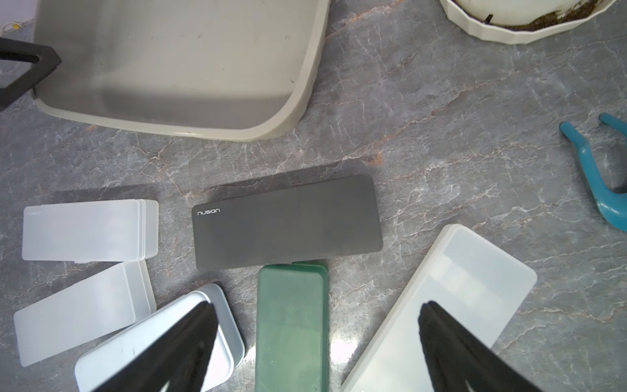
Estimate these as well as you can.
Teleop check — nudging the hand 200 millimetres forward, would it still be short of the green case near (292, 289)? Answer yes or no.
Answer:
No.
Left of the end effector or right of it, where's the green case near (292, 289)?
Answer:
Going by the photo, left.
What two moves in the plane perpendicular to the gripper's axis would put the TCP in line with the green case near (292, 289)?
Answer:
Move the gripper 23 millimetres to the left and 87 millimetres down.
